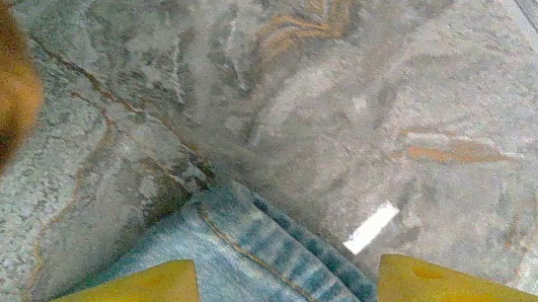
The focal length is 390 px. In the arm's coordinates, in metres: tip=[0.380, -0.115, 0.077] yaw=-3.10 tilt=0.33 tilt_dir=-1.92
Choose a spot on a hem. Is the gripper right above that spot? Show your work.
Hem: pixel (292, 260)
Where the gripper would land: (267, 201)
Gap right in the image ≈ 0.009 m
Gap up in the image ≈ -0.023 m
Image right, in the arm's axes = (cos(yaw), sin(yaw)) = (cos(-3.10), sin(-3.10)) = (-0.999, -0.042)
Image up, in the arm's axes = (-sin(yaw), cos(yaw)) = (0.042, -0.999)
Move = gap right × image right + gap up × image up = 0.009 × (-0.999, -0.042) + (-0.023) × (0.042, -0.999) = (-0.010, 0.023) m
Target = tip + move = (0.380, -0.115) + (-0.010, 0.023) = (0.370, -0.092) m
Distance to move = √((-0.010)² + 0.023²) = 0.025 m
Lined up (within 0.02 m)? 0.025 ≥ 0.02, so no
